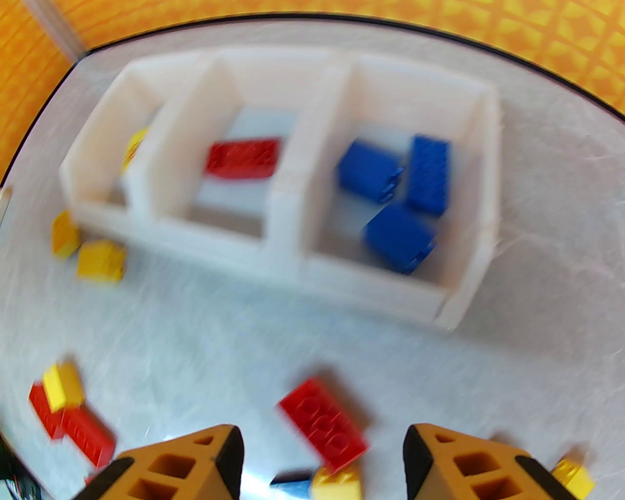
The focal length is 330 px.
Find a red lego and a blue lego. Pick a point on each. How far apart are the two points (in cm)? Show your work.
Red lego: at (324, 424), depth ≈ 20.1 cm
Blue lego: at (369, 171), depth ≈ 22.7 cm
Offset across the image ≈ 17.7 cm
Depth offset = 22.7 − 20.1 = 2.6 cm
Total distance = √(offset across the image² + depth offset²) = √(17.7² + 2.6²) = 17.9 cm
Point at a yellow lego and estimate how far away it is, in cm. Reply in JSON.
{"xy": [100, 259], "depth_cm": 24.5}
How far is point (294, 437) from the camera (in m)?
0.22
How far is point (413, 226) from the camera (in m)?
0.21
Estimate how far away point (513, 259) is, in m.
0.23
